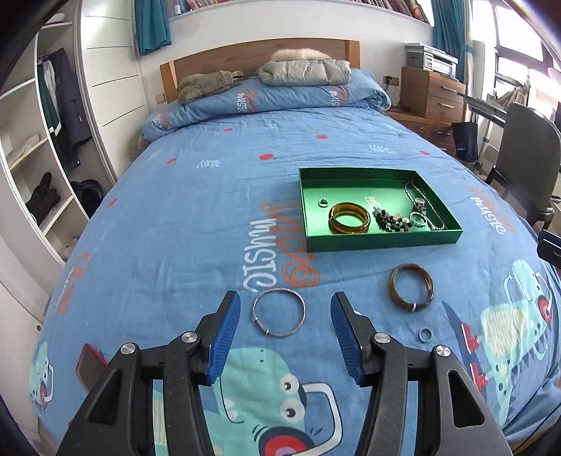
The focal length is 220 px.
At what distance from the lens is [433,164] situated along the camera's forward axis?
0.562m

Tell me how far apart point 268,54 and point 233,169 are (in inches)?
52.37

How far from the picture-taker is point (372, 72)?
1329 mm

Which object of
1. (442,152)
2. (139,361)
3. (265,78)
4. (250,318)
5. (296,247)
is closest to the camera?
(139,361)

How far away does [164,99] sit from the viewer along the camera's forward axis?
4.362ft

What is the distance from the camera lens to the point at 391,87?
1404 millimetres

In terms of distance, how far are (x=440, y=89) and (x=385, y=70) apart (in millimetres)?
511

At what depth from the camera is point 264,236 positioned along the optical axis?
367 millimetres

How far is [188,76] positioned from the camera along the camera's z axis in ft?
3.305

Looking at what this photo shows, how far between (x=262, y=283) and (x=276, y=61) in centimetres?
136.6

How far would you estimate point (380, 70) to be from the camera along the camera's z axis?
1309 millimetres

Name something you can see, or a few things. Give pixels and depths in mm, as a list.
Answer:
- tray [382,242]: 317 mm

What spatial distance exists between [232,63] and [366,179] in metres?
1.493

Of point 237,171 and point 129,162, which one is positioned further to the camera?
point 129,162

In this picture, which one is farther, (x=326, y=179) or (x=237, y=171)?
(x=237, y=171)

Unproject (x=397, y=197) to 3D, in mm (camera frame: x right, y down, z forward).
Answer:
(247, -92, 424)

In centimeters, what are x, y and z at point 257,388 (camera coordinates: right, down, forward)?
(-3.2, 17.4, 20.6)

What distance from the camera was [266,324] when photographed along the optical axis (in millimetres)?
261
